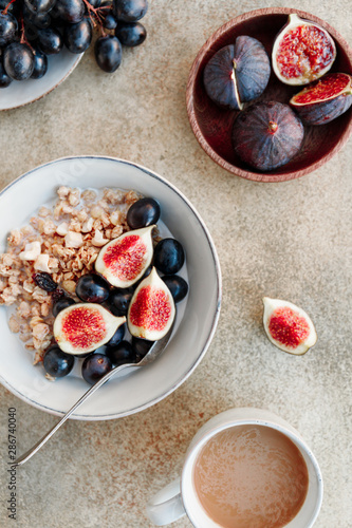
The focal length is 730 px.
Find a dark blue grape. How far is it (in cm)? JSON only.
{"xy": [108, 53], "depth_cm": 49.6}
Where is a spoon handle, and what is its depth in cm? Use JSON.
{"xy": [68, 414], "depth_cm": 46.8}
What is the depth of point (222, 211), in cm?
51.6
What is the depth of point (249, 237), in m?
0.516
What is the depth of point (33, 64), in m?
0.485
